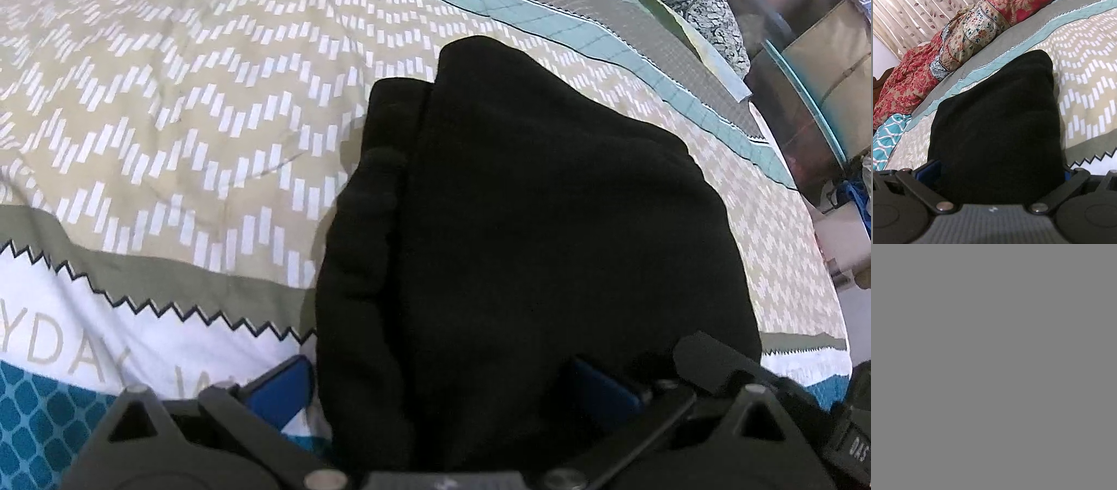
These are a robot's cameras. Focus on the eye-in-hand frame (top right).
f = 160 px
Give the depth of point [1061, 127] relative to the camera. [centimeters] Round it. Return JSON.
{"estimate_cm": 14}
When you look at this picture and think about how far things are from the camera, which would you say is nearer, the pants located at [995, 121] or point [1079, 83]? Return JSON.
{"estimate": "pants located at [995, 121]"}
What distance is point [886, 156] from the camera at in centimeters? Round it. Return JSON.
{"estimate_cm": 68}
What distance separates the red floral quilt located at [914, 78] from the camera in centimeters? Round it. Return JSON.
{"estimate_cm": 84}
